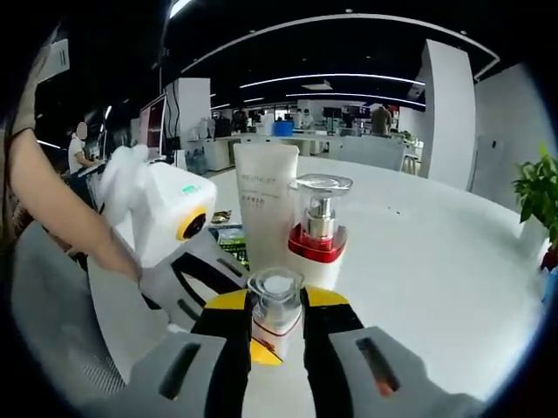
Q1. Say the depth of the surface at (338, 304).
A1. ~3 in.

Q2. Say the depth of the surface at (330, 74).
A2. ~145 in.

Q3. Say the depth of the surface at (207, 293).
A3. ~9 in.

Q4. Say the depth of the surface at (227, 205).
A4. ~19 in.

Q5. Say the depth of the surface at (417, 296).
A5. ~7 in.

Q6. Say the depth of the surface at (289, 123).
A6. ~109 in.

